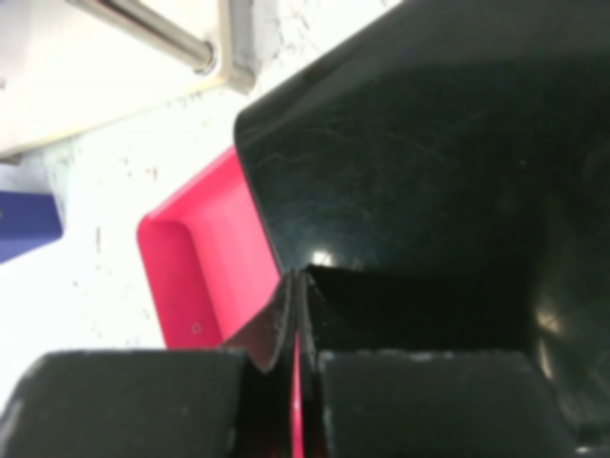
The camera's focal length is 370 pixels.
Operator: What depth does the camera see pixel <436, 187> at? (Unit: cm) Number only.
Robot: 13.1
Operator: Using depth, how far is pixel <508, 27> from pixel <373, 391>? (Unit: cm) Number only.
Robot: 13.5
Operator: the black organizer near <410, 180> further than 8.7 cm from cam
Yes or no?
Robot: yes
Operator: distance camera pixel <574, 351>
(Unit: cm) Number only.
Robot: 11.2
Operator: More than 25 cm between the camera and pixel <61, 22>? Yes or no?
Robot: yes
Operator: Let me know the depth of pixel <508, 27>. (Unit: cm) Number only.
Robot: 12.1
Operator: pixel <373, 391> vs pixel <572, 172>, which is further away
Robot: pixel <572, 172>
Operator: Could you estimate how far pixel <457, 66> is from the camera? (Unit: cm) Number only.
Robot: 12.8
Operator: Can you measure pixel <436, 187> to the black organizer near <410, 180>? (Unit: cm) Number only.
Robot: 0.9
